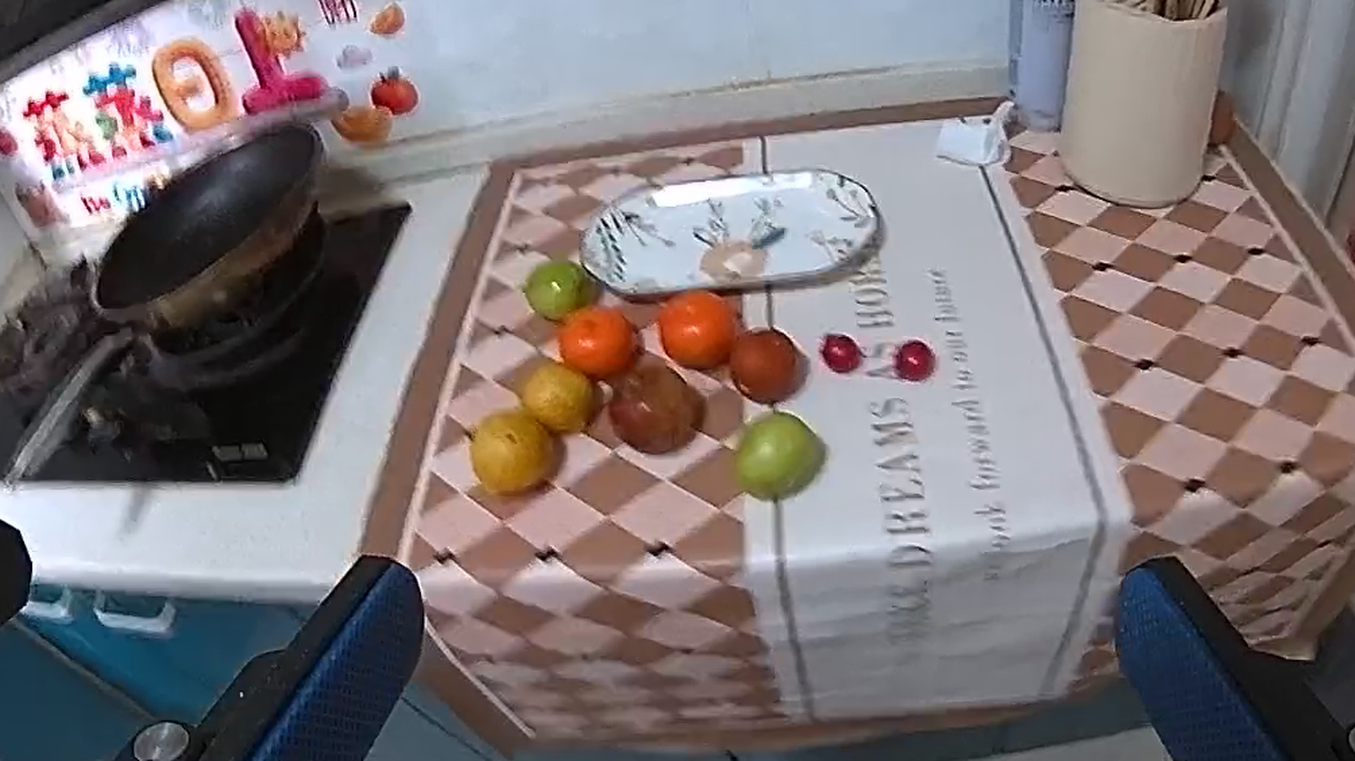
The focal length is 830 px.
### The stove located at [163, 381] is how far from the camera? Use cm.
approximately 74.6 cm

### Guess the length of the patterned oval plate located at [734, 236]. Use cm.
approximately 28.3 cm

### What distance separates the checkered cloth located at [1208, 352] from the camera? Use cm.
approximately 62.1 cm

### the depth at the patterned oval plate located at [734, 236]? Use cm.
approximately 79.0 cm

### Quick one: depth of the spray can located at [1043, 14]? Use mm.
approximately 777 mm

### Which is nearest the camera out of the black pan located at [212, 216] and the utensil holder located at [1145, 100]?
the utensil holder

